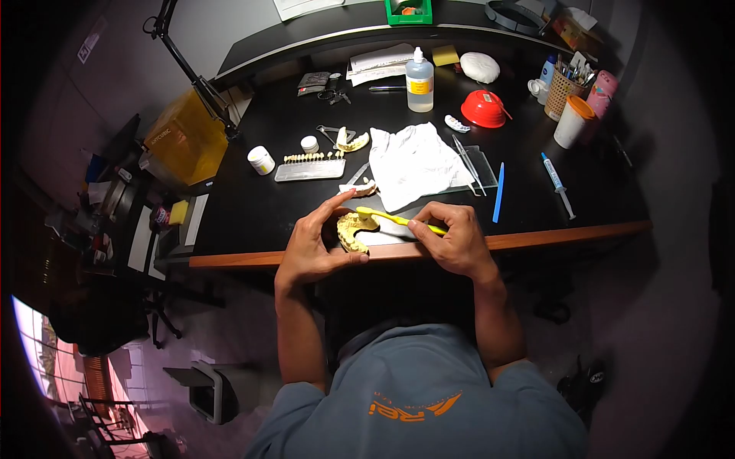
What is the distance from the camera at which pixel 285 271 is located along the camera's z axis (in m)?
0.32

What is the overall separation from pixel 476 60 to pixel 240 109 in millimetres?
830

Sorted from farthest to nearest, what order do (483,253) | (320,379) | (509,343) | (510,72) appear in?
(510,72)
(320,379)
(509,343)
(483,253)

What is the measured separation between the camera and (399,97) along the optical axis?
1.728ft

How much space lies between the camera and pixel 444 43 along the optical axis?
54.3cm

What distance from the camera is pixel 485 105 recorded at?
416 mm

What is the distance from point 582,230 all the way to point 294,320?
54.6 cm

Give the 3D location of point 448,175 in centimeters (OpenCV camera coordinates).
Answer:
(14.2, -11.0, 38.7)

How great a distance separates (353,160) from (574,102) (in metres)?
0.51

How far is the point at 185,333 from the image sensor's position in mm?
1144

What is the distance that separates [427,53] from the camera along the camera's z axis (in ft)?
1.82

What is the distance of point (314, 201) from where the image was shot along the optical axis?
42.1 centimetres

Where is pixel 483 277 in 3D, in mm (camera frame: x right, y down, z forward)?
(155, 54, 286)

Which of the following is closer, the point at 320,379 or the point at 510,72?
the point at 320,379

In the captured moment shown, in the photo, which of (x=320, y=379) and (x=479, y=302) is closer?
(x=479, y=302)

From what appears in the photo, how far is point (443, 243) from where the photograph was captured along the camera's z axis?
29.4cm

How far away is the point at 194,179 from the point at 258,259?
65.4 centimetres

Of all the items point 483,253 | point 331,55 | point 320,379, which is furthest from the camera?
point 331,55

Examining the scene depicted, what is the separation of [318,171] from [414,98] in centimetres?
27.3

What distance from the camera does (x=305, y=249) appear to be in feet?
1.05

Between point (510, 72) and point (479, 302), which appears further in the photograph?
point (510, 72)

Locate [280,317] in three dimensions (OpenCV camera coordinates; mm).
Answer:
(-137, 124, 335)

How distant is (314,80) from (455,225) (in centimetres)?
58.5
